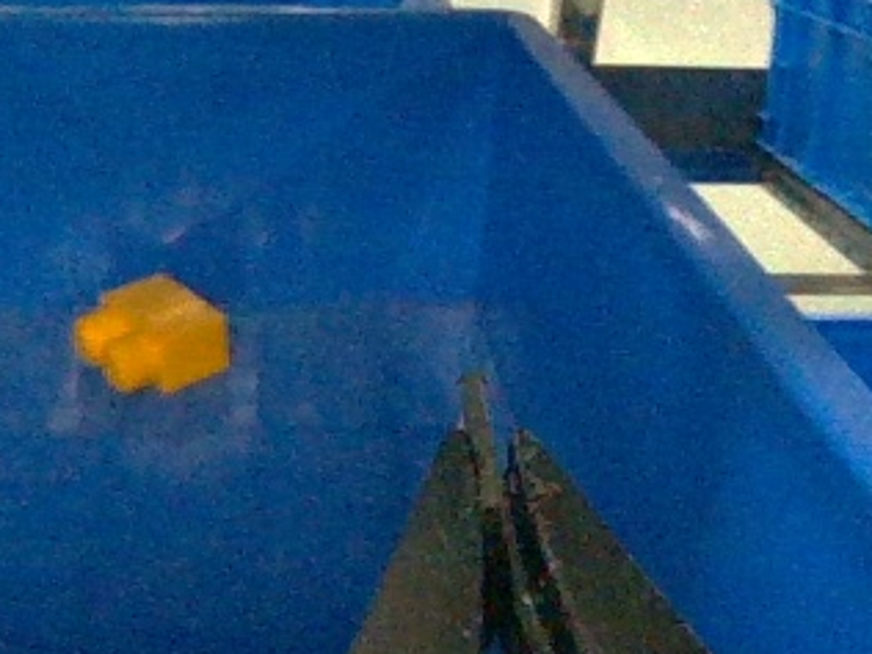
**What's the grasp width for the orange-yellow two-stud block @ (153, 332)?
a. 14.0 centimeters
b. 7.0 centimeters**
b.

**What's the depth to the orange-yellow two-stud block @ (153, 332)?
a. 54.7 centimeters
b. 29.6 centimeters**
a.

